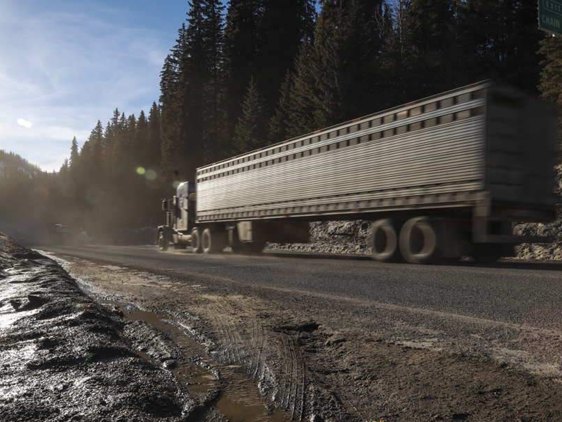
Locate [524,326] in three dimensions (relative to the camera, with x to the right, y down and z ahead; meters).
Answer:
(2.37, 1.12, 4.13)

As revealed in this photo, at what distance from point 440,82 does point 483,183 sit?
22911 mm

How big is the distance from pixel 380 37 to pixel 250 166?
22.7 metres

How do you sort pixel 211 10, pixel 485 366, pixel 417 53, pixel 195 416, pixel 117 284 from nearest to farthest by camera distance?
pixel 195 416, pixel 485 366, pixel 117 284, pixel 417 53, pixel 211 10

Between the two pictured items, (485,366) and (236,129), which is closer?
(485,366)

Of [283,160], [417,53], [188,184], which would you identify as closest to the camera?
[283,160]

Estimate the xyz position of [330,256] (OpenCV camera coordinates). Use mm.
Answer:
(1791, 1661, 15625)

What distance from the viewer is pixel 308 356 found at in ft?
11.2

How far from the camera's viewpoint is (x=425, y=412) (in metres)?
2.25

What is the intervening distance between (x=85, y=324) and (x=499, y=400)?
11.7 ft

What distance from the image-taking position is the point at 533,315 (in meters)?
4.63

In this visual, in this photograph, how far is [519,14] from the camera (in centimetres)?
3062

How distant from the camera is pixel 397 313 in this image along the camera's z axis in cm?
492

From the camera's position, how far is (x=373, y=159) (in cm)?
1297

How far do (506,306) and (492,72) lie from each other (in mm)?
27200

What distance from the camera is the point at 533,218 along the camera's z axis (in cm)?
1055

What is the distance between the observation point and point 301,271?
32.4 ft

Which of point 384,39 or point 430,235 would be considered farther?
point 384,39

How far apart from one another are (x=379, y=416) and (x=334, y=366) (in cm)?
91

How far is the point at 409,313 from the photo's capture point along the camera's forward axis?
193 inches

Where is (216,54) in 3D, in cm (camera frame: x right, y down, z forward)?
(-775, -1884, 5194)

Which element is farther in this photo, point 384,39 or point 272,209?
point 384,39

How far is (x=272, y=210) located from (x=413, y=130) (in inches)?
285
